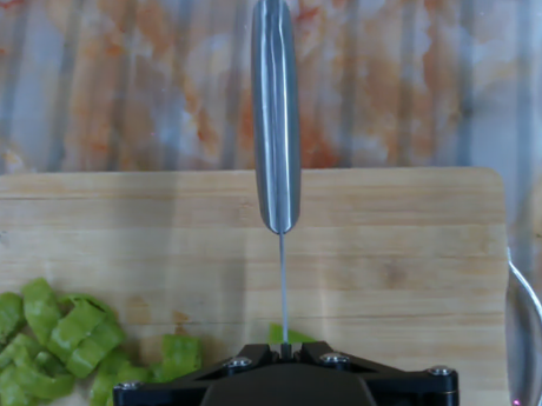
i need the depth for the spot at (384, 272)
0.333 meters from the camera.

Find the distance between the spot at (384, 272) and the spot at (430, 330).
Approximately 0.045 meters.

the depth at the spot at (449, 263)?
Roughly 0.332 meters.

Quick check: how far is the spot at (449, 263) from the spot at (60, 75)?
Somewhere around 0.299 meters.

What's the camera's distance to the spot at (519, 186)?
Around 0.353 meters.

Who's farther from the camera here, the spot at (60, 75) or the spot at (416, 241)?
It would be the spot at (60, 75).

Depth reading at the spot at (385, 99)?
Somewhere near 0.371 meters.

